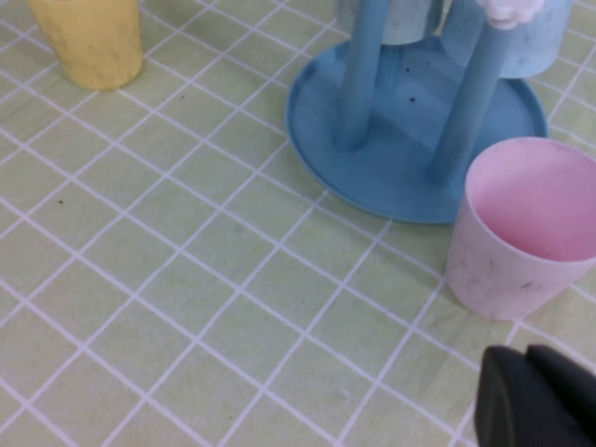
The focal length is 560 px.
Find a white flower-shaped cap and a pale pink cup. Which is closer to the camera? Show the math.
White flower-shaped cap: at (506, 14), depth: about 27.1 cm
Pale pink cup: at (524, 241), depth: about 34.4 cm
Depths: 27.1 < 34.4
Closer: white flower-shaped cap
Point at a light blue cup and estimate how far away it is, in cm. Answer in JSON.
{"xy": [536, 41], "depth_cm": 34.2}
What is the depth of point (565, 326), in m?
0.34
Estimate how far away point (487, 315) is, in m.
0.33
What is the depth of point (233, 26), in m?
0.47
